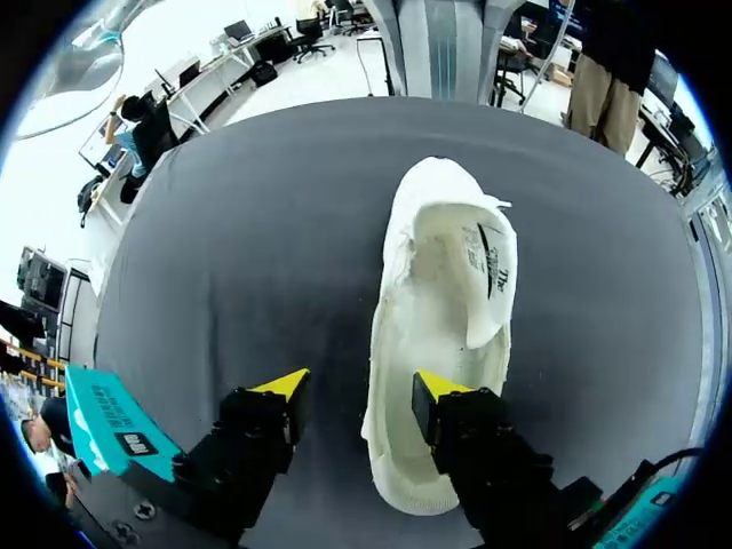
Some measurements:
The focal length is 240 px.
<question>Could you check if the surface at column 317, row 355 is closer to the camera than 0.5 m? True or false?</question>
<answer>true</answer>
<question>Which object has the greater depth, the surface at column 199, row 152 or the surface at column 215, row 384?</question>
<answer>the surface at column 199, row 152</answer>
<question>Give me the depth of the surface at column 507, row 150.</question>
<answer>0.26 m</answer>
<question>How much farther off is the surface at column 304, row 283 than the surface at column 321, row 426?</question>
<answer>0.05 m</answer>
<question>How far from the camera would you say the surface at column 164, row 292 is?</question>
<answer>0.29 m</answer>
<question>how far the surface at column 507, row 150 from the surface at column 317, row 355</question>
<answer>0.36 m</answer>
